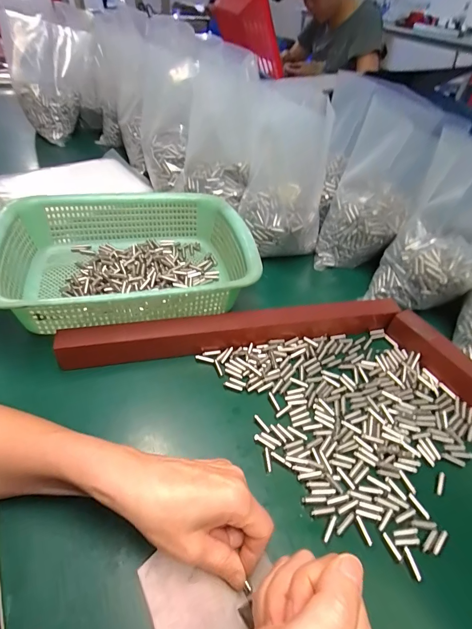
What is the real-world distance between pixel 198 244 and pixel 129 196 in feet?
0.389

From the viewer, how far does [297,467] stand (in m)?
0.299

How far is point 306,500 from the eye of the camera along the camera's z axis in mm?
283

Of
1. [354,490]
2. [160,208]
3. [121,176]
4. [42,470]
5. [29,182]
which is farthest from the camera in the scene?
[121,176]

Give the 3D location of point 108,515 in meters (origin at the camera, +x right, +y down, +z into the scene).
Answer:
(-0.100, 0.158, 0.262)

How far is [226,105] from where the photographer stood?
48.6 cm

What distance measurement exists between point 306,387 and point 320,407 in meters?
0.027

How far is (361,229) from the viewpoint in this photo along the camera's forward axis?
0.475m

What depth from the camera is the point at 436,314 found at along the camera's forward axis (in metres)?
0.459

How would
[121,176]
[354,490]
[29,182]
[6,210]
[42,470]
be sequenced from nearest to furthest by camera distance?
[42,470] → [354,490] → [6,210] → [29,182] → [121,176]

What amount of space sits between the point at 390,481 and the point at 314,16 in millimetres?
1452

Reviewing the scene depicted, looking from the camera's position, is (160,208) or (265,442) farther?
(160,208)

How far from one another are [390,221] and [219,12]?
0.946 m

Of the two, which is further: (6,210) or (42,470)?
(6,210)

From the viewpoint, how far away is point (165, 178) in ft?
2.001

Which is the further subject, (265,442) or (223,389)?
(223,389)

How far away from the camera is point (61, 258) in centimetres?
46.0

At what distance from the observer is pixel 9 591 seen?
0.225 m

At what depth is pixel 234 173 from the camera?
519mm

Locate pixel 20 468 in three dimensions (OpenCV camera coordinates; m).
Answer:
(-0.151, 0.108, 0.233)

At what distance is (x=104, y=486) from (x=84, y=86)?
83.4 cm

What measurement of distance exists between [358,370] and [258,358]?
11.7 centimetres

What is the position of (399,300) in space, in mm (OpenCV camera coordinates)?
(225, -19, 458)
